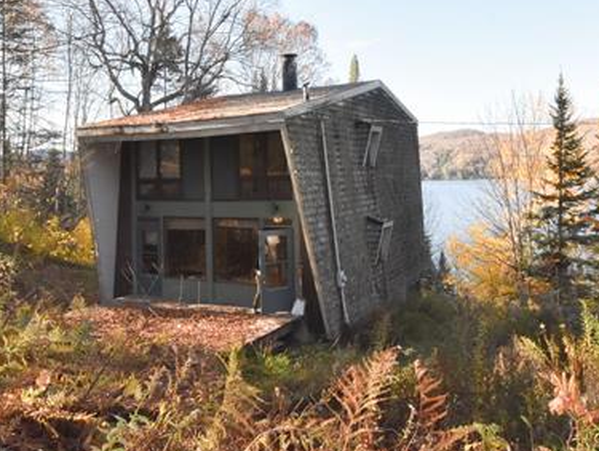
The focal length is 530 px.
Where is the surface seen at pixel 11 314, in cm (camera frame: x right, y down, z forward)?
(-416, 125, 791)

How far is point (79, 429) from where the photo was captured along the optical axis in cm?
512

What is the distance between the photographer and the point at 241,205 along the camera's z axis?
40.5 feet

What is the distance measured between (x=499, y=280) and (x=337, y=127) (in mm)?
12744

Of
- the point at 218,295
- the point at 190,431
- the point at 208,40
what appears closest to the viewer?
the point at 190,431

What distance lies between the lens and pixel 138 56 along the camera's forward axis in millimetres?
24311

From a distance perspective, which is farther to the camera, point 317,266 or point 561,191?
point 561,191

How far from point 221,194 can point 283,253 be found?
2118mm

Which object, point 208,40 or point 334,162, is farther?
point 208,40

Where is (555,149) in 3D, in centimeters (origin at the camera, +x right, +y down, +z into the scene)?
(1005, -302, 2061)

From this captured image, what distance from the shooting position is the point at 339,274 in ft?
36.6

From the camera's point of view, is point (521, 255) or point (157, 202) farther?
point (521, 255)

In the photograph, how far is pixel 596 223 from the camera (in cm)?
1660

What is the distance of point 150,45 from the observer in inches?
953

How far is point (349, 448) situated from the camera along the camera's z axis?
464 cm

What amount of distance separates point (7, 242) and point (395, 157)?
11974 millimetres

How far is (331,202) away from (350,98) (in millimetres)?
2915

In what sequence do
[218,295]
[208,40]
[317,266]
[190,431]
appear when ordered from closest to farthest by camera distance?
[190,431], [317,266], [218,295], [208,40]

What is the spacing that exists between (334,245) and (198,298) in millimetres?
3932

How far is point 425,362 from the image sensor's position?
273 inches

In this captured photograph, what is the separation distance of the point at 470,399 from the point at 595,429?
234 centimetres

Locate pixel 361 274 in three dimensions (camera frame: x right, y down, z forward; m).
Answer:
(1.43, 1.07, 12.36)

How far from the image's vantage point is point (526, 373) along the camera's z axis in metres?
6.51
